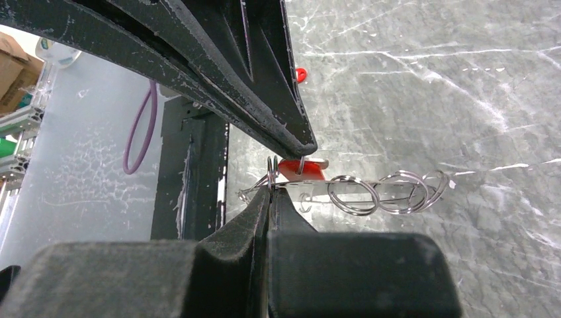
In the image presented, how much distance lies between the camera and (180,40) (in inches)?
3.81

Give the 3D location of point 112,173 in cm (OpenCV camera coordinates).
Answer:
(-28.8, 2.7, 47.4)

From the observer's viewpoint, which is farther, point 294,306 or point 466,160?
point 466,160

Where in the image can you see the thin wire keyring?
[317, 181]

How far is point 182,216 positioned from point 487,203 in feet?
1.131

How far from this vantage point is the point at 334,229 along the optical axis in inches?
11.86

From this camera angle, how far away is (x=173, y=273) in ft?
0.102

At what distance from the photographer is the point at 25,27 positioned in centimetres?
9.5

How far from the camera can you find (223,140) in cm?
40.1

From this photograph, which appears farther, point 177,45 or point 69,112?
point 69,112

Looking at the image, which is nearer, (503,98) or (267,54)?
(267,54)

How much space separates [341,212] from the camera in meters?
0.305

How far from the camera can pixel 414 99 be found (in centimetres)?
31.2

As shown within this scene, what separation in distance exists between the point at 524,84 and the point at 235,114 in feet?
0.993

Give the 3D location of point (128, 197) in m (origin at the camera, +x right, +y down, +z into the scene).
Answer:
(-0.243, 0.061, 0.440)

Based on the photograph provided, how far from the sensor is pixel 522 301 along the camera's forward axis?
0.734 feet

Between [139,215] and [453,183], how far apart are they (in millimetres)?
405

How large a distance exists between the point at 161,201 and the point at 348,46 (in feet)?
1.088
